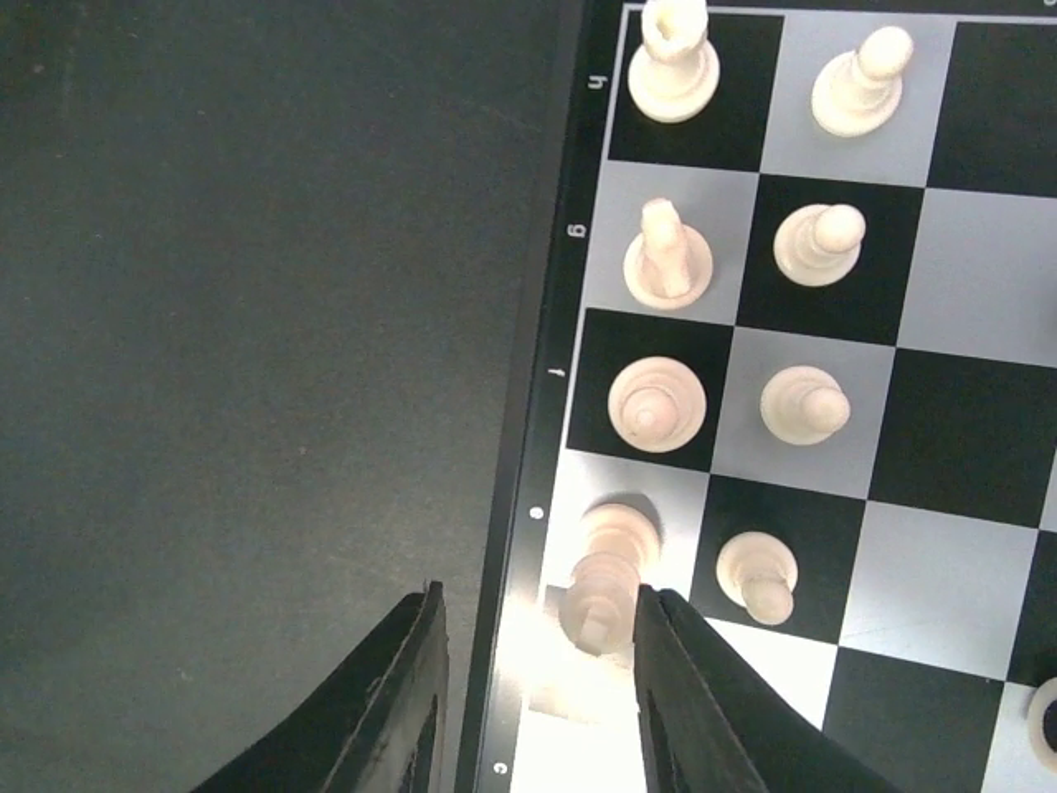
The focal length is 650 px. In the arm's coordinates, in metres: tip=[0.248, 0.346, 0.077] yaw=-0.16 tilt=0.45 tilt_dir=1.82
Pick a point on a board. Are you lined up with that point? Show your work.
Board: pixel (915, 648)
Spot straight below the gripper: (579, 541)
Error right in the image ≈ 0.069 m
Error up in the image ≈ -0.020 m
Image right, in the arm's axes = (cos(yaw), sin(yaw)) = (cos(-0.16), sin(-0.16)) = (0.987, -0.159)
Image up, in the arm's axes = (-sin(yaw), cos(yaw)) = (0.159, 0.987)
Move = error right × image right + error up × image up = 0.069 × (0.987, -0.159) + (-0.020) × (0.159, 0.987) = (0.065, -0.031) m
New position = tip + move = (0.248, 0.346) + (0.065, -0.031) = (0.313, 0.315) m
Distance to move = √(0.065² + (-0.031)²) = 0.072 m
Lined up (within 0.02 m)? 0.072 ≥ 0.02, so no
